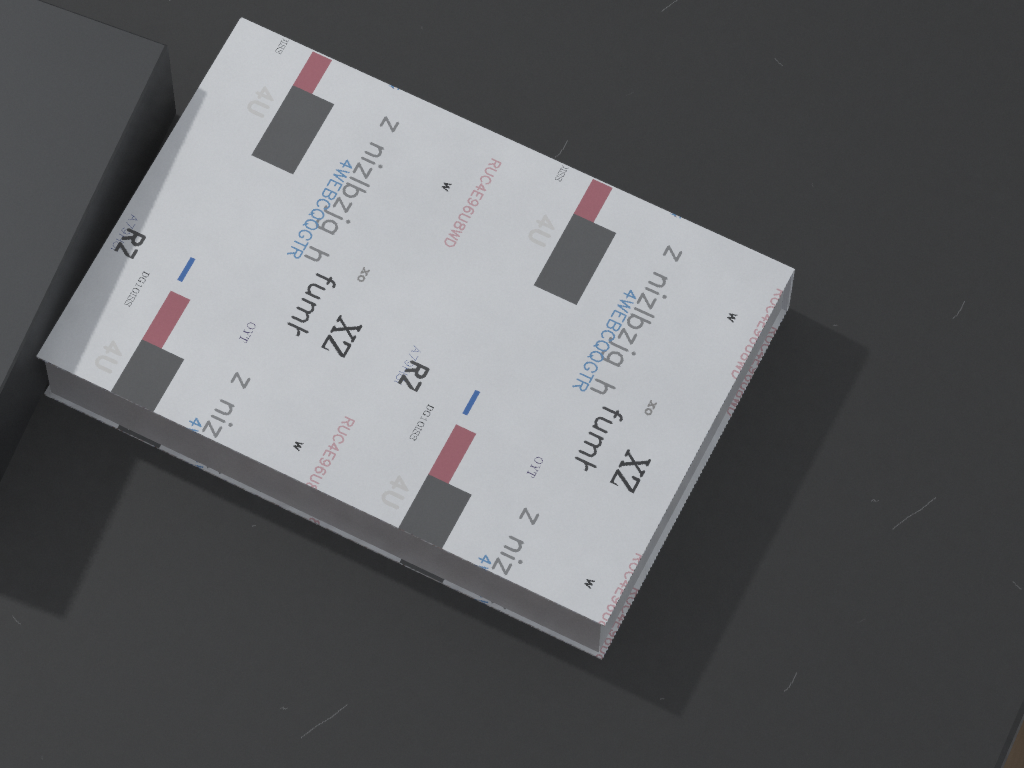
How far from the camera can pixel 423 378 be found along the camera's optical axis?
154.9cm

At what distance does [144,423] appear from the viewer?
1.562 metres

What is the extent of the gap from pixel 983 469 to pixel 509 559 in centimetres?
17.4

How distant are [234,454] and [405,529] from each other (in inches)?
2.61

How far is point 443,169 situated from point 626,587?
162 millimetres

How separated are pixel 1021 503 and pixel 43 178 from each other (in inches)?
13.92

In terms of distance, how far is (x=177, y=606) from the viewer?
1.549 metres

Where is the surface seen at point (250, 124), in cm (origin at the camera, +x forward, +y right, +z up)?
(158.8, -9.1, 9.0)

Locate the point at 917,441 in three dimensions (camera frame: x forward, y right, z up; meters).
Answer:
(1.577, 0.140, -0.020)

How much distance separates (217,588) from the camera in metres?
1.552

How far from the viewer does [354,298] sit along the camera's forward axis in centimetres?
156.1

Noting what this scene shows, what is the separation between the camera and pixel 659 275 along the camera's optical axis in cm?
156.6

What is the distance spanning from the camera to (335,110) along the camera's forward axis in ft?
5.218

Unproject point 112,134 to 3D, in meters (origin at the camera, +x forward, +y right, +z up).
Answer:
(1.563, -0.137, 0.086)

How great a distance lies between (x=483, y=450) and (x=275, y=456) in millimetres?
70

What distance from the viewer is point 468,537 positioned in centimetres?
152.5

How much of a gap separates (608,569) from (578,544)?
0.013 meters

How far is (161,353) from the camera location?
155.2cm
